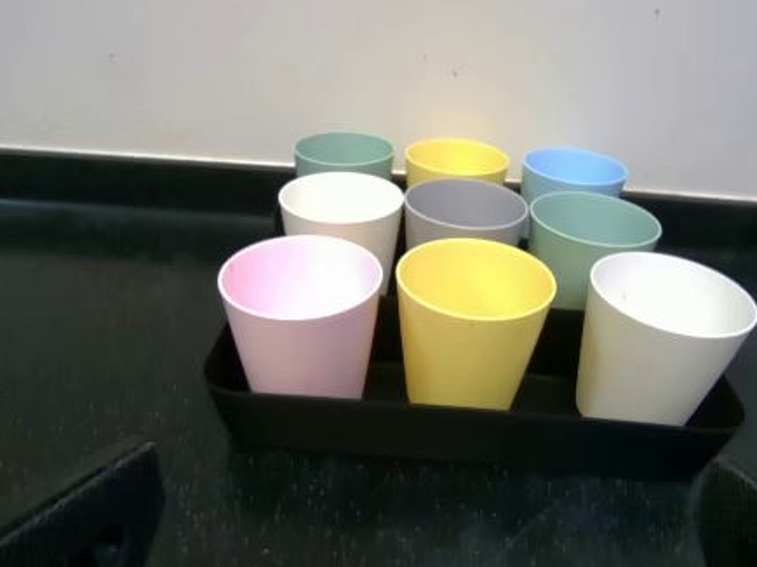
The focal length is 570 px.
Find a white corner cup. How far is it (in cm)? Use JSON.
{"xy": [665, 334], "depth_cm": 24.8}
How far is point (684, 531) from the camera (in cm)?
26.7
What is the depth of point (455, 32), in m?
0.449
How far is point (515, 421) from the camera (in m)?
0.267
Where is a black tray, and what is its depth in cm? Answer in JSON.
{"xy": [465, 430], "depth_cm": 27.3}
